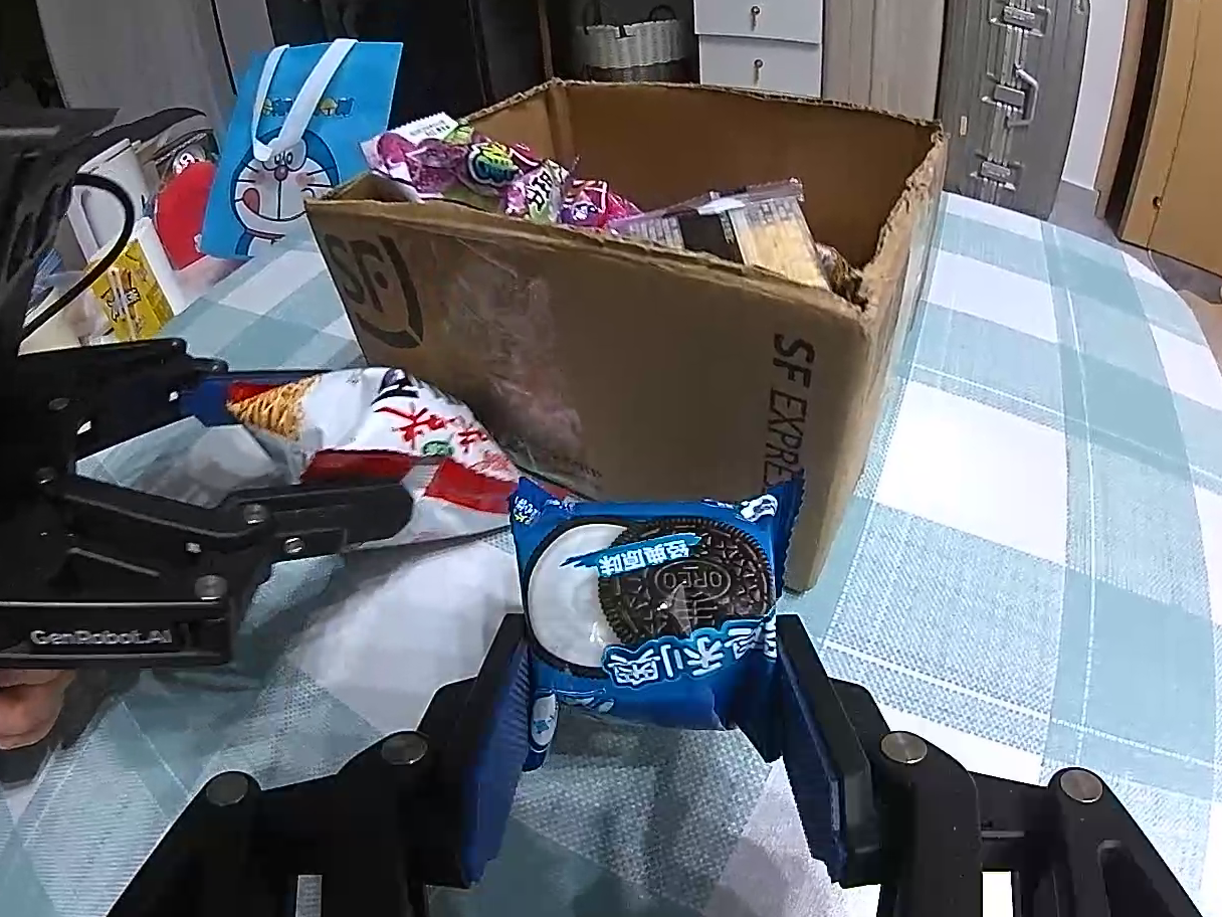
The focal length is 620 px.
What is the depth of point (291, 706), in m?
0.163
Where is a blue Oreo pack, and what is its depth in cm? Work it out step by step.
Position in the image: (647, 603)
Edges: (526, 623), (772, 624)
Size in the image = √((772 - 526)² + (624 - 623)²) = 246 px
Real size ≈ 4.2 cm
Depth = focal length · real size / size in the image = 620 · 4.2 / 246 = 10.6 cm
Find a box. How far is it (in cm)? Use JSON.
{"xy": [624, 368], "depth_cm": 14.7}
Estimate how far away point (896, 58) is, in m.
1.160
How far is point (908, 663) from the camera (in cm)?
16.2
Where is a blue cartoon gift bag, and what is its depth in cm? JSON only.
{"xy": [307, 114], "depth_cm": 46.6}
